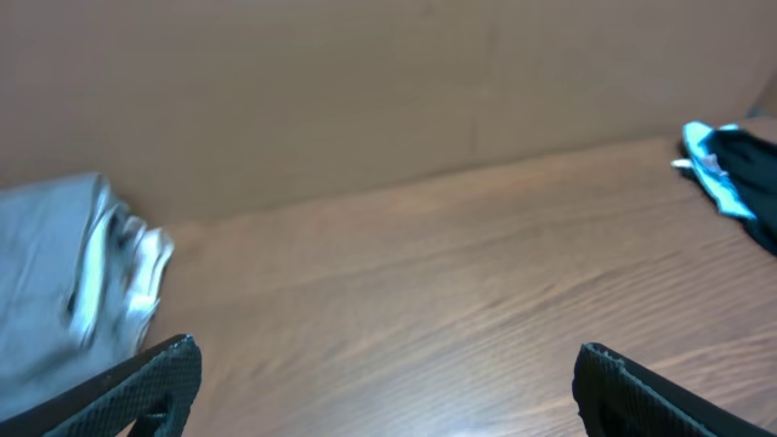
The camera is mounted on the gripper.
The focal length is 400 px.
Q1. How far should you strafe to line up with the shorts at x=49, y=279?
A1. 29 cm to the left, approximately.

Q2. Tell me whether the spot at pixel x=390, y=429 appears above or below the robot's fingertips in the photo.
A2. In the photo, the spot at pixel x=390, y=429 is below the robot's fingertips.

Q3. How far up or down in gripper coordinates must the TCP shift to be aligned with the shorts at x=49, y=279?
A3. It's 12 cm down.

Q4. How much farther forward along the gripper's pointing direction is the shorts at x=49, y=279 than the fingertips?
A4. It's 20 cm.

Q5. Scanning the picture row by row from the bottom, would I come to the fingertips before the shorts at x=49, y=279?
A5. Yes.

